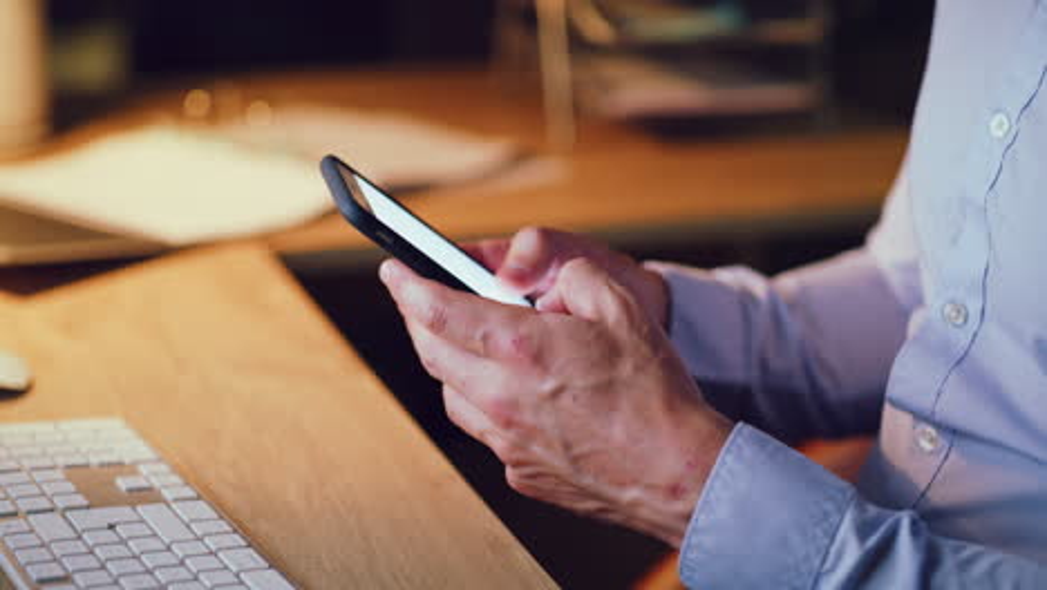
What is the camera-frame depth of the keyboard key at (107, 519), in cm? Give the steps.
Opposite edges: (70, 522), (137, 513)
Actual size across the view ≈ 3.7 cm
Size in the image = √((137 - 70)² + (522 - 513)²) = 68 px
Focal length ≈ 1450 px
Depth = focal length × actual size / size in the image = 1450 × 3.7 / 68 = 78.9 cm
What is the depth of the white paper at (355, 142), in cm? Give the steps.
Opposite edges: (236, 120), (496, 170)
Actual size across the view ≈ 31.3 cm
Size in the image = √((496 - 236)² + (170 - 120)²) = 265 px
Depth = focal length × actual size / size in the image = 1450 × 31.3 / 265 = 171.3 cm
